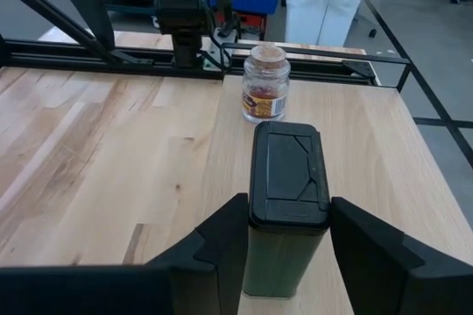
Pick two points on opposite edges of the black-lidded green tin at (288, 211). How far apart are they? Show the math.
Actual size: about 9.3 cm
Edge pixels: (282, 297), (295, 123)
Apparent size = sqrt((295 - 282)^2 + (297 - 123)^2) = 174 px
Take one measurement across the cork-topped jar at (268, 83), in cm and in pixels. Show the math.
Actual size: about 3.9 cm
Edge pixels: (242, 82), (288, 85)
Apparent size = sqrt((288 - 242)^2 + (85 - 82)^2) = 46 px
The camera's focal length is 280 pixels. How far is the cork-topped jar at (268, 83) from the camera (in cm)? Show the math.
Depth = focal length * actual size / apparent size = 280 * 3.9 / 46 = 23.7 cm
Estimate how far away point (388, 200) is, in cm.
21.6
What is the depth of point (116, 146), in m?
0.431
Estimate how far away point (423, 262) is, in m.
0.060
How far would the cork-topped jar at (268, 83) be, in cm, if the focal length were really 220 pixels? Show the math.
Depth = focal length * actual size / apparent size = 220 * 3.9 / 46 = 18.7 cm
